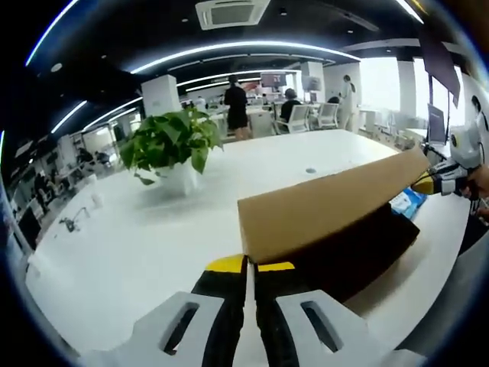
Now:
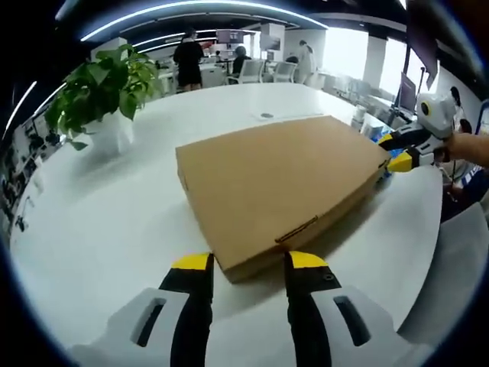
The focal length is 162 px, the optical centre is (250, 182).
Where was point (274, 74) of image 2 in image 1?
[319, 116]
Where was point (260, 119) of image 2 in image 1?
[304, 174]
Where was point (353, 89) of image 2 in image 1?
[392, 123]
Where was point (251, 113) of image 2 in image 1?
[297, 168]
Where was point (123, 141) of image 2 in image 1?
[189, 185]
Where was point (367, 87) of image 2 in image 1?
[404, 118]
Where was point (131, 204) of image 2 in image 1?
[200, 238]
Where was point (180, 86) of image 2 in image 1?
[231, 129]
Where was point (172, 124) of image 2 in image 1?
[231, 175]
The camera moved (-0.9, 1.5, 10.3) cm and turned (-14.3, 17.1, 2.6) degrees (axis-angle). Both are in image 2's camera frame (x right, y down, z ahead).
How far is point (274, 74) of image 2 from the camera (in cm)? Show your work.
In image 1: (319, 116)
Lens distortion: too large to triangulate
Depth: about 260.4 cm
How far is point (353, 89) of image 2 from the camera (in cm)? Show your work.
In image 1: (392, 123)
Lens distortion: too large to triangulate
Depth: about 319.7 cm
